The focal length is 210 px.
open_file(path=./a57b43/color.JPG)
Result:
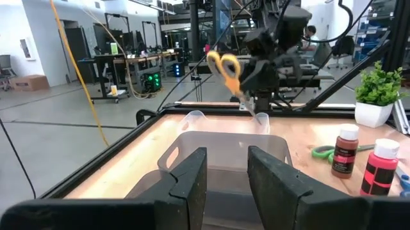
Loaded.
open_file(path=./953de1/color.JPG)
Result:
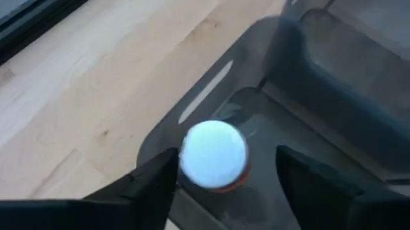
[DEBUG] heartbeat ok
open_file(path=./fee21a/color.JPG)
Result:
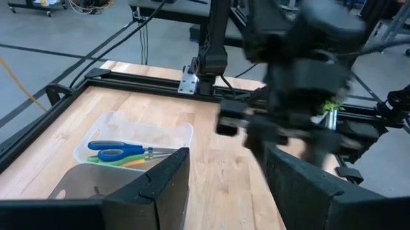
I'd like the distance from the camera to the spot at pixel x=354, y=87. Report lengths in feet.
8.8 feet
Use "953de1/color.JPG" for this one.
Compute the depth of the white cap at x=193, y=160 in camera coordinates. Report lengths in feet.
0.3 feet
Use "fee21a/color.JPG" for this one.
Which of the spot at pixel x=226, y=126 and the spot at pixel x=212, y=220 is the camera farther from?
The spot at pixel x=212, y=220
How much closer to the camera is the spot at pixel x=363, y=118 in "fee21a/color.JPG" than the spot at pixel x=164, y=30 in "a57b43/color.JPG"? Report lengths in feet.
14.6 feet
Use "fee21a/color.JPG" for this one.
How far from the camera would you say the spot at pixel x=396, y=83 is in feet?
9.5 feet
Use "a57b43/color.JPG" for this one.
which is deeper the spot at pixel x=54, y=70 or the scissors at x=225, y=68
The spot at pixel x=54, y=70
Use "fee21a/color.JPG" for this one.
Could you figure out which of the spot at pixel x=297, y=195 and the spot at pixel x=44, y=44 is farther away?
The spot at pixel x=44, y=44
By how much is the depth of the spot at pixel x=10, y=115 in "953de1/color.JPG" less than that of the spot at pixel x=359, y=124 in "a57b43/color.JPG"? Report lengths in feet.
1.4 feet
